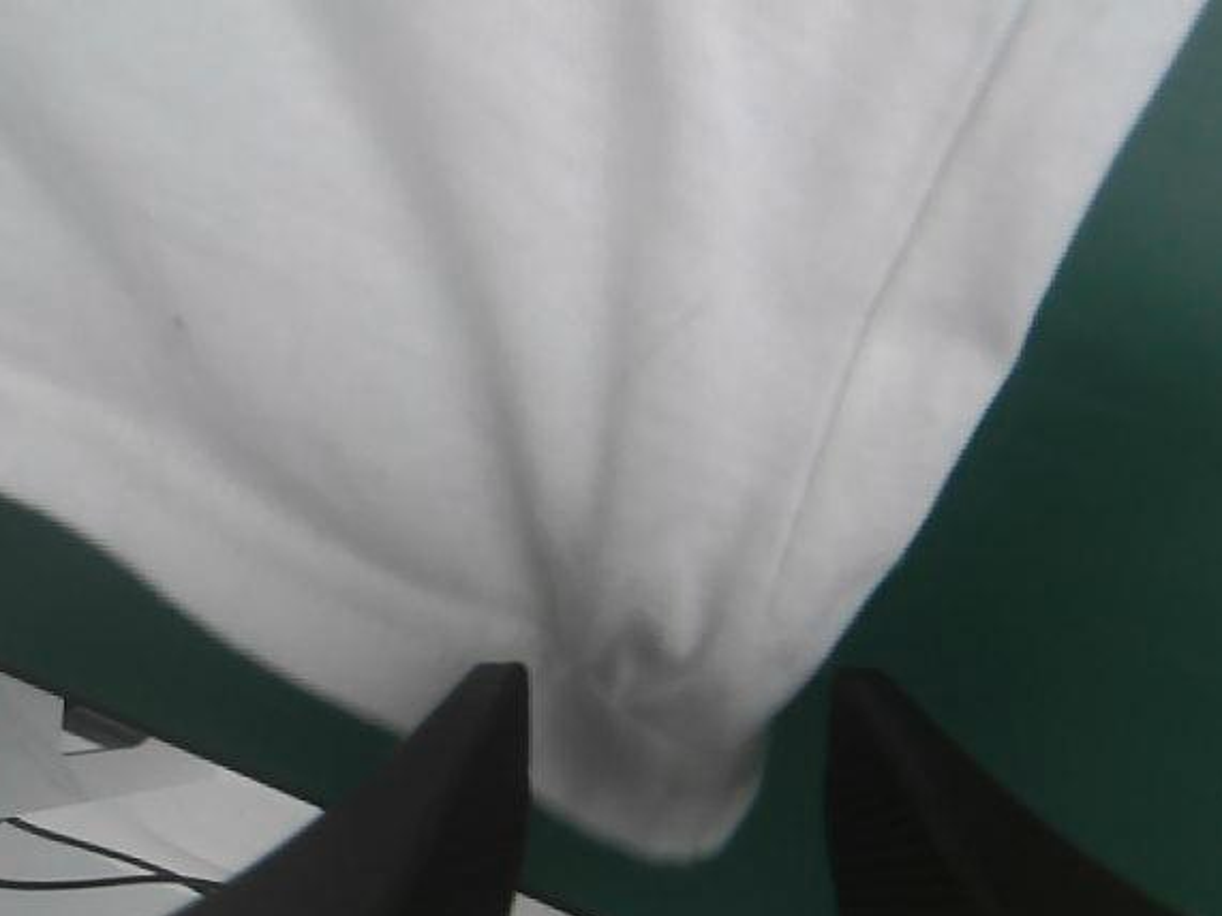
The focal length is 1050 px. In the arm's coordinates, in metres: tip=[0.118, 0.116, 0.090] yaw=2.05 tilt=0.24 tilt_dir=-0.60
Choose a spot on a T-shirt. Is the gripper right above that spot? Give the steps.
T-shirt: pixel (521, 322)
Spot straight below the gripper: (694, 682)
Error right in the picture ≈ -0.022 m
Error up in the picture ≈ 0.044 m
Picture right, in the arm's axes = (cos(yaw), sin(yaw)) = (cos(2.05), sin(2.05)) = (-0.461, 0.887)
Picture up, in the arm's axes = (-sin(yaw), cos(yaw)) = (-0.887, -0.461)
Move = error right × picture right + error up × picture up = -0.022 × (-0.461, 0.887) + 0.044 × (-0.887, -0.461) = (-0.029, -0.040) m
New position = tip + move = (0.118, 0.116) + (-0.029, -0.040) = (0.089, 0.076) m
Distance to move = √((-0.029)² + (-0.040)²) = 0.049 m
Lined up (within 0.02 m)? 0.049 ≥ 0.02, so no
